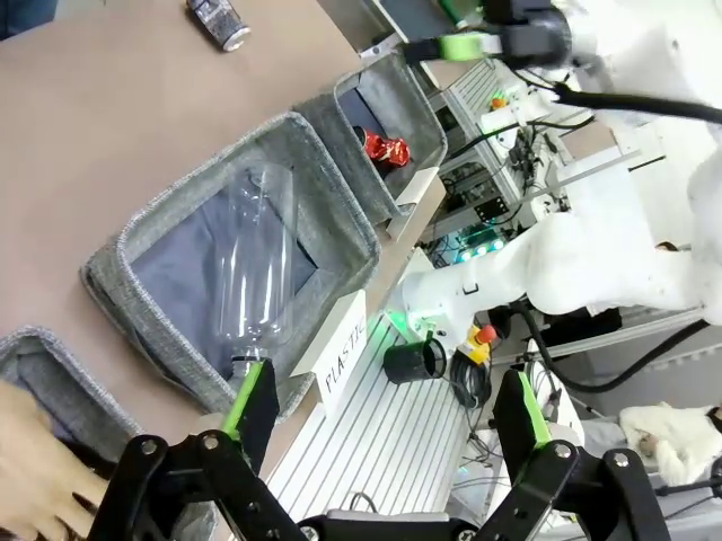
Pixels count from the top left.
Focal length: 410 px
does the spot at (633, 220) sit closer to the lens than the spot at (292, 176) does -> no
what depth is the spot at (248, 156) at -> approximately 0.468 meters
how far away is the spot at (248, 156) from the spot at (282, 354) -> approximately 0.240 meters
Compare the spot at (601, 148) with the spot at (316, 484): which one is closer to the camera? -> the spot at (316, 484)
Camera-to-spot at (463, 325) range? -> approximately 0.852 meters
Depth to the spot at (282, 354), please. -> approximately 0.458 meters
Estimate the distance that separates the spot at (601, 148) and the spot at (292, 176). -> approximately 2.251 meters
